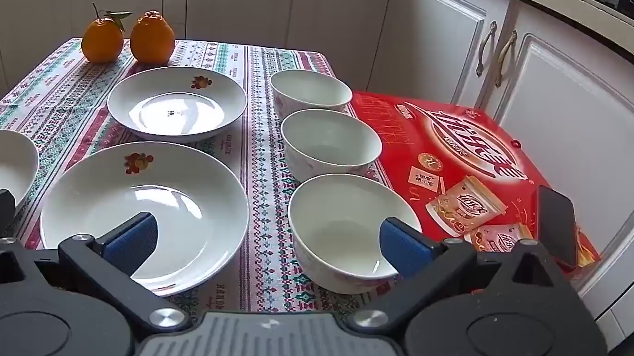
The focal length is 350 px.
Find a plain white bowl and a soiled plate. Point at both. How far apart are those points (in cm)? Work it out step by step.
Plain white bowl: pixel (323, 140), depth ≈ 40.1 cm
Soiled plate: pixel (169, 103), depth ≈ 46.9 cm
Difference across the image ≈ 21.0 cm
Depth difference = 46.9 - 40.1 = 6.8 cm
Distance = √(difference across the image² + depth difference²) = √(21.0² + 6.8²) = 22.1 cm
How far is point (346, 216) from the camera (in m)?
0.305
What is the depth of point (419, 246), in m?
0.098
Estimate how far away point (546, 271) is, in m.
0.060
